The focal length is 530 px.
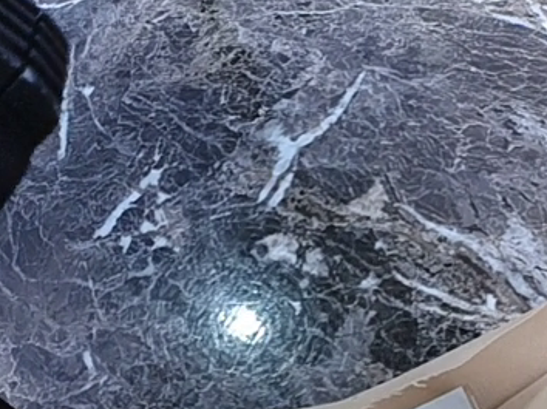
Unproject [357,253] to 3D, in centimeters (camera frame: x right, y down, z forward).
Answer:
(2.8, 1.6, 17.5)

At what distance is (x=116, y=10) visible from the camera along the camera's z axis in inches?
11.40

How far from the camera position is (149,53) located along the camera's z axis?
0.26 meters

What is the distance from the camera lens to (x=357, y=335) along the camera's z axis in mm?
161

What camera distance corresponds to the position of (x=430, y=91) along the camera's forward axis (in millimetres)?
198

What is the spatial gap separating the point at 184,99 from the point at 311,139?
6.6 cm

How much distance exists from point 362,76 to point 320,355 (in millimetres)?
114

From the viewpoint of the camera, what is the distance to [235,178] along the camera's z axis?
20.4cm

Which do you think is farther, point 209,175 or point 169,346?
point 209,175

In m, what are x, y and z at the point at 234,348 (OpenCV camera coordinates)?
(-0.013, 0.047, 0.171)

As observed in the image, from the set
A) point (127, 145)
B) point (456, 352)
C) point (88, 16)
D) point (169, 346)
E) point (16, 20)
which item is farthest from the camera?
point (88, 16)

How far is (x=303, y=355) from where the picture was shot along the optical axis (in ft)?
0.53

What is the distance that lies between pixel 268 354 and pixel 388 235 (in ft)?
0.18

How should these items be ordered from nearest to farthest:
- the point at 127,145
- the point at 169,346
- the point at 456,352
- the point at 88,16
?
1. the point at 456,352
2. the point at 169,346
3. the point at 127,145
4. the point at 88,16

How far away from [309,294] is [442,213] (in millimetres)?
52

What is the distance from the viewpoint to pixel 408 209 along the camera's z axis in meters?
0.18

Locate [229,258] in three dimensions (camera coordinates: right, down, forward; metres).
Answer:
(-0.016, 0.019, 0.188)

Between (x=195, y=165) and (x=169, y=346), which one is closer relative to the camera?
(x=169, y=346)

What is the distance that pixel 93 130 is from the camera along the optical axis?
9.55 inches

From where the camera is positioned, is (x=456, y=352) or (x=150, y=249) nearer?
(x=456, y=352)

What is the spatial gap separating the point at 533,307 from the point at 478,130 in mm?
70

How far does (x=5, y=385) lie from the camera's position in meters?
0.19

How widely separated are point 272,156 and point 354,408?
0.326ft
